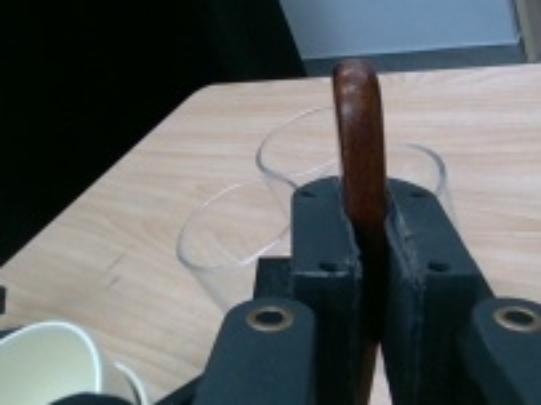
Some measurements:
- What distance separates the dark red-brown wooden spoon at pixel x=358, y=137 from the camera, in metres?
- It's 0.089 metres away.
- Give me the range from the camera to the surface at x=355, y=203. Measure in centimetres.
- It's about 9.2 centimetres away.
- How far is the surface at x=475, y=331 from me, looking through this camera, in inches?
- The depth is 2.7 inches.
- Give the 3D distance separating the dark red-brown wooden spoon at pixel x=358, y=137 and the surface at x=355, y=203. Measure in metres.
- I get 0.011 metres.
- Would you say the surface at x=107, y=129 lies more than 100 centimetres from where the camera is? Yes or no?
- Yes.
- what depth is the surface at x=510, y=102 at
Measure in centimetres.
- The camera is 43.5 centimetres from the surface at x=510, y=102.
